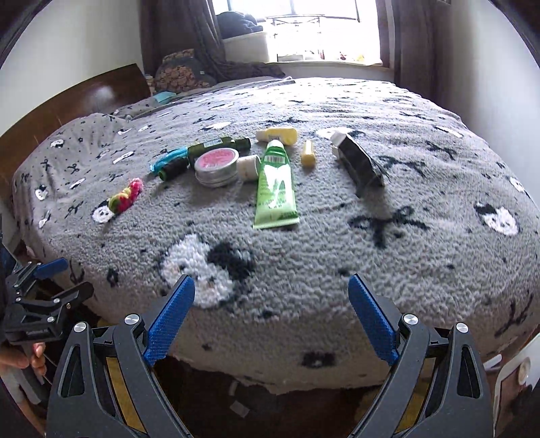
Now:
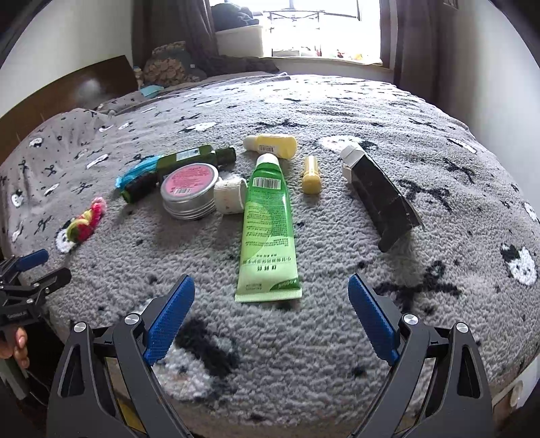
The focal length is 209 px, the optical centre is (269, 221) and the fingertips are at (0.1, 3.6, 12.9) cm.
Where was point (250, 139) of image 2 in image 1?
[261, 132]
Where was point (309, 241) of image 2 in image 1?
[305, 193]
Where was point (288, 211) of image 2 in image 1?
[290, 176]
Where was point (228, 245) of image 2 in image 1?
[247, 199]
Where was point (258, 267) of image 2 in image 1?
[269, 206]
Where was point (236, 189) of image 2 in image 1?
[252, 161]
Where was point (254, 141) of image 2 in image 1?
[264, 133]
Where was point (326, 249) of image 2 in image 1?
[317, 197]
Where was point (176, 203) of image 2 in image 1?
[207, 174]
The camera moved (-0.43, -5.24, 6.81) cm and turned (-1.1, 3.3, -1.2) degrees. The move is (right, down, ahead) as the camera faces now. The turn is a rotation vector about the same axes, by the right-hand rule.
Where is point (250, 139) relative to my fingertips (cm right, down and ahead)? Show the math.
Same point in image 1: (261, 132)
Lens distortion: too large to triangulate
Depth ≈ 28.2 cm
Right of the camera ≈ -2.6 cm
Down from the camera ≈ -11.7 cm
Offset = (right, down, depth) − fingertips = (-2.6, -11.7, 28.2) − (0.1, 3.6, 12.9) = (-2.7, -15.3, 15.3) cm
Between the fingers? no
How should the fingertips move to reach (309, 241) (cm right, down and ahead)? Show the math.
Same point in image 1: (305, 193)
Lens distortion: small
Without the rotation = (305, 193) rotated by (1.1, -3.3, 1.2) degrees = (293, 190)
Disparity in y = 190 − 241 = -51 px
Pixels from centre = 190 − 221 = -31 px
Depth = (focal length × move down − pixels from centre × move ahead) / disparity = (209 × (-5.24) − (-31) × 6.81) / (-51) = (-1095.16 − (-211.11)) / (-51) = -884.05 / (-51) = 17.3 cm
Right of the camera = (x − centre x) × depth / focal length = (309 − 269) × 17.3 / 209 = 3.3 cm
Down from the camera = (y − centre y) × depth / focal length = (241 − 221) × 17.3 / 209 = 1.7 cm
Offset = (right, down, depth) − fingertips = (3.3, 1.7, 17.3) − (0.1, 3.6, 12.9) = (3.2, -1.9, 4.4) cm
Between the fingers? no
